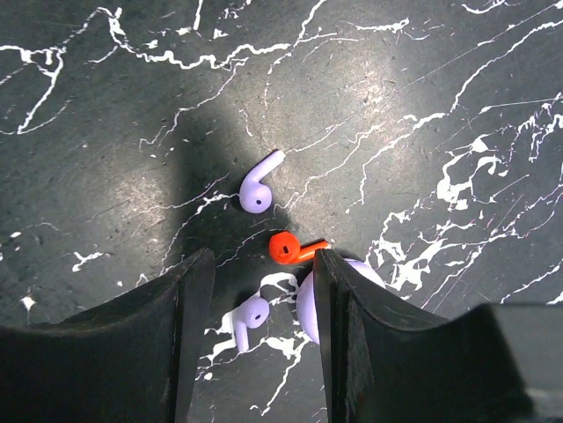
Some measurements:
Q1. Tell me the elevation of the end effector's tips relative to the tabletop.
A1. 3.2 centimetres

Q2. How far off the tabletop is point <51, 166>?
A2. 0.0 centimetres

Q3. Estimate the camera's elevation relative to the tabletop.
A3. 17.2 centimetres

